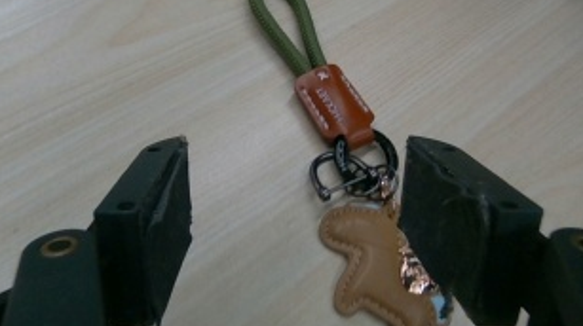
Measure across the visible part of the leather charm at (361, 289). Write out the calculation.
True size ≈ 3.0 cm
Edge pixels: (332, 304), (400, 270)
Size in the image = √((400 − 332)² + (304 − 270)²) = 76 px
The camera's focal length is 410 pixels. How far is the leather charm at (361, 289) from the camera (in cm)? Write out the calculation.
Depth = focal length × true size / size in the image = 410 × 3.0 / 76 = 16.2 cm
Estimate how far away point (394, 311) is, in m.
0.15
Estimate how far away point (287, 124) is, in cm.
18.9
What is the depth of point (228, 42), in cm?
20.5
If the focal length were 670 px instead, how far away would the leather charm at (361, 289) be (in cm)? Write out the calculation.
Depth = focal length × true size / size in the image = 670 × 3.0 / 76 = 26.4 cm
